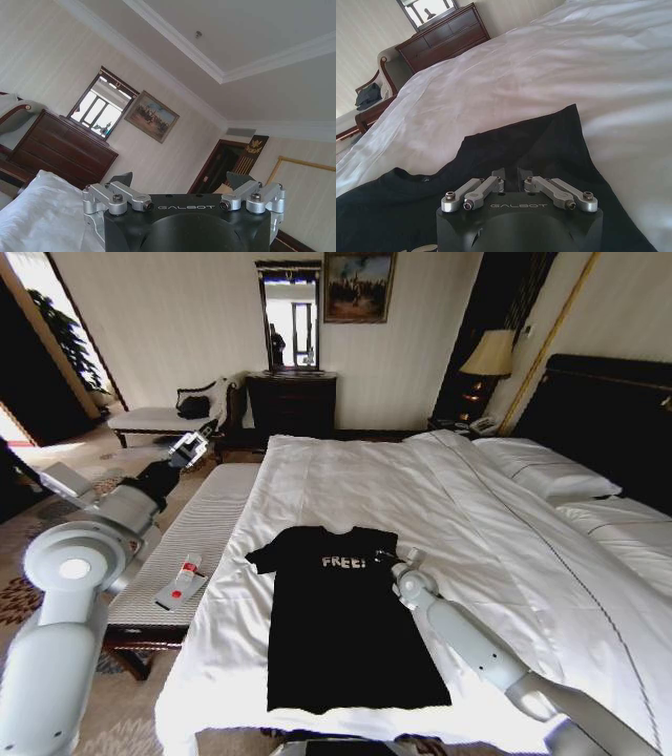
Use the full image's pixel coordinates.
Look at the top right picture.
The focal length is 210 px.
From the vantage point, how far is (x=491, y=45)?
3.542ft

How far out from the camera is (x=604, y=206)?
0.198m

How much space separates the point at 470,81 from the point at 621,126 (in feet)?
1.765

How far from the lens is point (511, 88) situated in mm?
504

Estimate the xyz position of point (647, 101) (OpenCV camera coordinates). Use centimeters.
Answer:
(19.9, -3.6, 27.9)

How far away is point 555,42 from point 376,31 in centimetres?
324.1

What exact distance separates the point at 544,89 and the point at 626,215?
0.295 m

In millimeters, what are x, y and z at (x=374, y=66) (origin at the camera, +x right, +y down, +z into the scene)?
(-1978, -951, 3160)

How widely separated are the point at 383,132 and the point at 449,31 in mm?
2268

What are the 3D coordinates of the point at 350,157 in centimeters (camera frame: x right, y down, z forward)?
(-49.8, 9.8, 67.3)

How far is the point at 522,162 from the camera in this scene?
29.3 cm

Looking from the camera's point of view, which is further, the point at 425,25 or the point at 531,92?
the point at 425,25

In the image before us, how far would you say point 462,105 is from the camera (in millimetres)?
561

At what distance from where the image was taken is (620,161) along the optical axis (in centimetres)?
23.1

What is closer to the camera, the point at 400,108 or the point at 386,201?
the point at 386,201

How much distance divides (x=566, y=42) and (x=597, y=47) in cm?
11.6

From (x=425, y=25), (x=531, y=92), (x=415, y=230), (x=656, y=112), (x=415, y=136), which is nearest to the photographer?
(x=656, y=112)

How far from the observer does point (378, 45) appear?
301.6 centimetres

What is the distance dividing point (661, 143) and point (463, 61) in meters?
0.964

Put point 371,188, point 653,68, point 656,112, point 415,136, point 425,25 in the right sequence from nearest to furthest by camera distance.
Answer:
point 656,112 < point 653,68 < point 371,188 < point 415,136 < point 425,25

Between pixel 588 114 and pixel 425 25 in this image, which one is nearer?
pixel 588 114

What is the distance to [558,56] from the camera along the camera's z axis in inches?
20.76

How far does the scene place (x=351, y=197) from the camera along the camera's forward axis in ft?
1.264
